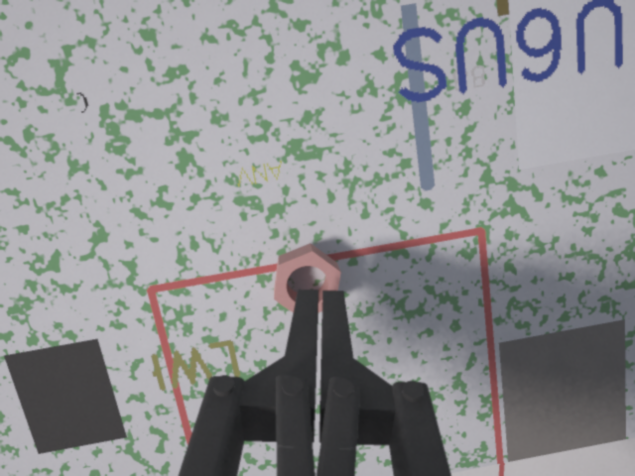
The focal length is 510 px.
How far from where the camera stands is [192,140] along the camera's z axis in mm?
155

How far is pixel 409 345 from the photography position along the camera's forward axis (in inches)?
6.96

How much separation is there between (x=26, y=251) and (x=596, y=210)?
0.183 metres

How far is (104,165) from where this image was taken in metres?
0.154

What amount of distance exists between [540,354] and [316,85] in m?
0.120

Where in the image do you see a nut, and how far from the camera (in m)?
(300, 259), 0.156 m

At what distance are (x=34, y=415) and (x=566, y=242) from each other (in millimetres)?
187

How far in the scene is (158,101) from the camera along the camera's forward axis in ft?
0.496

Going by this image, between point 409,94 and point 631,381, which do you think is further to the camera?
point 631,381

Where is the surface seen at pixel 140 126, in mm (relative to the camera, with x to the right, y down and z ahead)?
(-52, -33, 152)

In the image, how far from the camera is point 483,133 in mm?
161

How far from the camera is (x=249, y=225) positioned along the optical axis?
162mm

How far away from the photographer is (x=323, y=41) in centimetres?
15.0

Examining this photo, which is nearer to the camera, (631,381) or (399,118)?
(399,118)

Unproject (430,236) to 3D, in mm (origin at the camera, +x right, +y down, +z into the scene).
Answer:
(37, 0, 168)

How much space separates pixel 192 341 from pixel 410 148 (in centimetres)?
9.4

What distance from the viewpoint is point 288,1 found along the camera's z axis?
0.147 metres

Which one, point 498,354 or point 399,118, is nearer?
point 399,118
